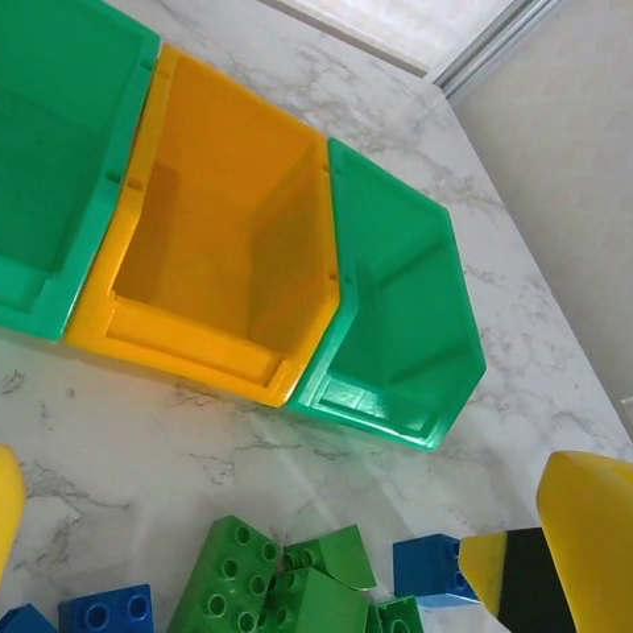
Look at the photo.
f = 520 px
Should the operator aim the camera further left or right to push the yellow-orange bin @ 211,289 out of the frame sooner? right
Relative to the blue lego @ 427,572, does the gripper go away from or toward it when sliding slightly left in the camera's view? away from
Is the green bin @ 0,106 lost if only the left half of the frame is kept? no
